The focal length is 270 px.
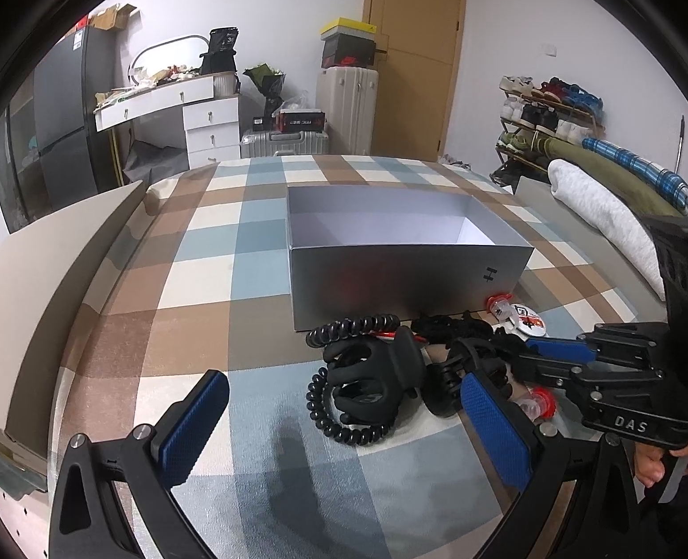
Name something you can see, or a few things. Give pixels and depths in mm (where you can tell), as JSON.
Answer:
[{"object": "coiled hair tie", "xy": [344, 430]}, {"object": "beige lid", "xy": [56, 268]}, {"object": "open grey box", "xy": [406, 259], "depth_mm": 157}]

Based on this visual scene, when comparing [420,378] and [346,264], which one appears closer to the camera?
[420,378]

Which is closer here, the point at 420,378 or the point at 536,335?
the point at 420,378

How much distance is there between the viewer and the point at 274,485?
10.1 cm

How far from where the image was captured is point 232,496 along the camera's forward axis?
0.302 feet

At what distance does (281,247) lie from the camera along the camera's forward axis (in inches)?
10.09

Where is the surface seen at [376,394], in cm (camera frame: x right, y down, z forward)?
(1.7, 5.9, 13.0)

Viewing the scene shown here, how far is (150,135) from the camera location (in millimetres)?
1473

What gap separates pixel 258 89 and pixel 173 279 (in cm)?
187.2

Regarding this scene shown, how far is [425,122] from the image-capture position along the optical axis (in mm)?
2070

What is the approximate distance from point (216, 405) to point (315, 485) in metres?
0.06

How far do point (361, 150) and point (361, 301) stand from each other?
1699 mm

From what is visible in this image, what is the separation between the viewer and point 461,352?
0.467 ft

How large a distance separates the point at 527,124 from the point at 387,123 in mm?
1201

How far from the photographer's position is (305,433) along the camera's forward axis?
126 millimetres

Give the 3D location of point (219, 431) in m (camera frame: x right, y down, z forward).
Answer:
(-0.068, 0.080, 0.119)

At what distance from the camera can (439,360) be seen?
0.17 metres
